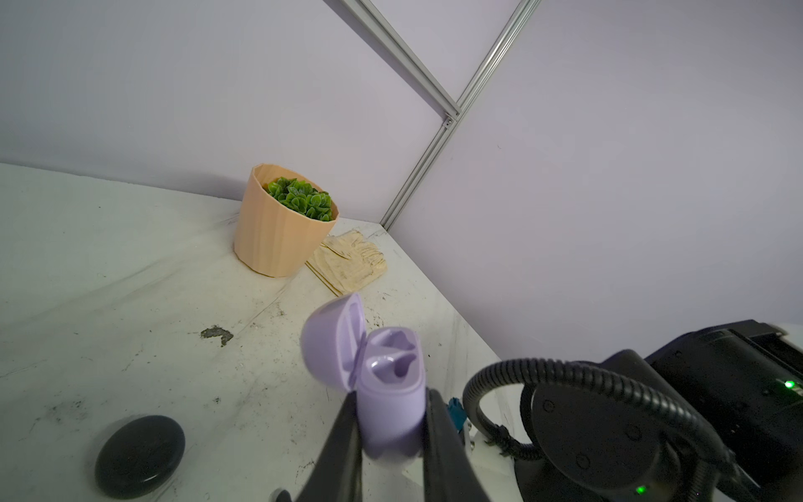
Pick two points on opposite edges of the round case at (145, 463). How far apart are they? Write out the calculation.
True size ~ 4.9 cm
Opposite edges: (115, 431), (163, 482)
Size in the image = sqrt((163 - 115)**2 + (482 - 431)**2) = 70 px
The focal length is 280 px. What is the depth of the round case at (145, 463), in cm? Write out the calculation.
Distance = focal length * true size / size in the image = 280 * 4.9 / 70 = 19.6 cm
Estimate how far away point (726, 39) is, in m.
0.54
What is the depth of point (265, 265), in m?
0.42
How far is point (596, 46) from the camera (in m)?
0.66
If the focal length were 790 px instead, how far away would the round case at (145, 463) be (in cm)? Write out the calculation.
Distance = focal length * true size / size in the image = 790 * 4.9 / 70 = 55.3 cm
